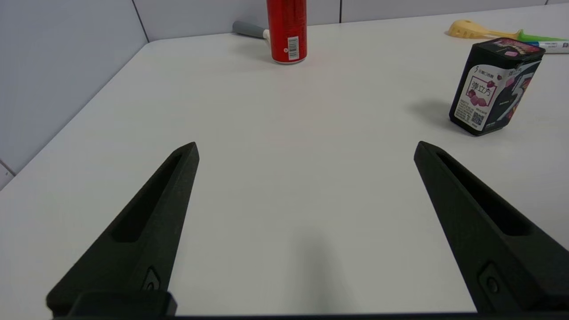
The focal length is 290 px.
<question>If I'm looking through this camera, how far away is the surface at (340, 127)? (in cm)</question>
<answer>The surface at (340, 127) sits about 31.9cm away.</answer>
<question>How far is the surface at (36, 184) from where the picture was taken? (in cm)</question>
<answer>29.0cm, roughly.</answer>
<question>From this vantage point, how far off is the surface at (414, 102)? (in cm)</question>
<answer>Maybe 34.4cm.</answer>
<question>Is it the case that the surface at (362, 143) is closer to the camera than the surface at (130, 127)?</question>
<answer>Yes</answer>
